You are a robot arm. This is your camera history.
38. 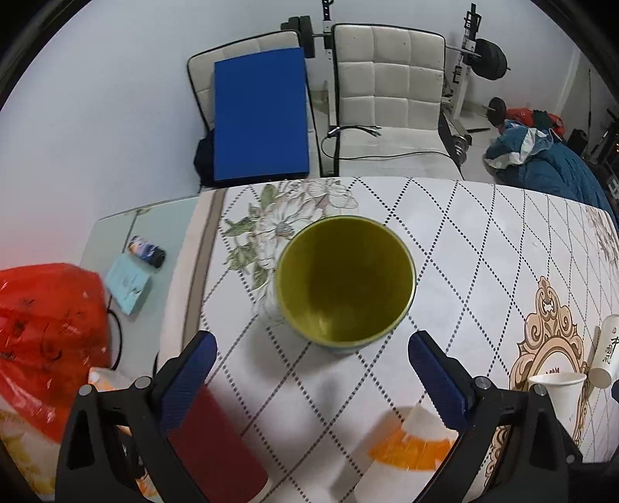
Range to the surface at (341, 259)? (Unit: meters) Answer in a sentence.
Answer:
Seen from the camera, the surface at (341, 259) lies at a depth of 0.155 m.
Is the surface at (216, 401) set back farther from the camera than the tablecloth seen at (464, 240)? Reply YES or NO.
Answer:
NO
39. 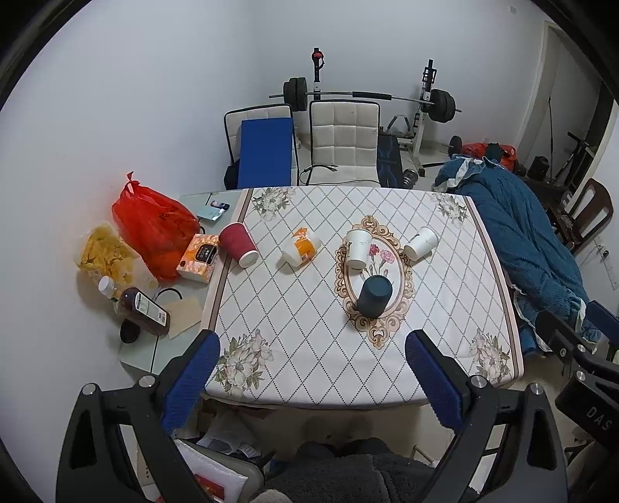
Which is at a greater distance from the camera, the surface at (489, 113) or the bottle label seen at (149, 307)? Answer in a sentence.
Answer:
For the surface at (489, 113) versus the bottle label seen at (149, 307), the deeper object is the surface at (489, 113).
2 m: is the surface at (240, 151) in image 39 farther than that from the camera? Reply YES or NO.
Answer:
NO
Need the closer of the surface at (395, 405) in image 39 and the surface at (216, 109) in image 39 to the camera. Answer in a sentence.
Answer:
When the surface at (395, 405) in image 39 and the surface at (216, 109) in image 39 are compared by distance to the camera, the closer is the surface at (395, 405) in image 39.
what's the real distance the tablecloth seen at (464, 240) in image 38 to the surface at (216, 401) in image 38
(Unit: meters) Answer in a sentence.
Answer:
distance from the tablecloth seen at (464, 240) in image 38 to the surface at (216, 401) in image 38 is roughly 0.304 m
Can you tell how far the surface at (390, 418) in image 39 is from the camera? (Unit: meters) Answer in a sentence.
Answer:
From where the picture was taken, the surface at (390, 418) in image 39 is about 0.944 m away.
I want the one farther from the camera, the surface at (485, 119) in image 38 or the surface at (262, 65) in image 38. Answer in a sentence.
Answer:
Seen from the camera, of the surface at (485, 119) in image 38 and the surface at (262, 65) in image 38 the further one is the surface at (485, 119) in image 38.
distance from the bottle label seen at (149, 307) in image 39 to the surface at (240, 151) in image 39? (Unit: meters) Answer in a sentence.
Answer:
The distance separating the bottle label seen at (149, 307) in image 39 and the surface at (240, 151) in image 39 is roughly 1.001 m.
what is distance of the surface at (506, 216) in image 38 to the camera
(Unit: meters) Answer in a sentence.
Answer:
The depth of the surface at (506, 216) in image 38 is 0.226 m.
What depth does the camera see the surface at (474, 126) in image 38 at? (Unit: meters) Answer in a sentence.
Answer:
The camera sees the surface at (474, 126) in image 38 at a depth of 1.399 m.
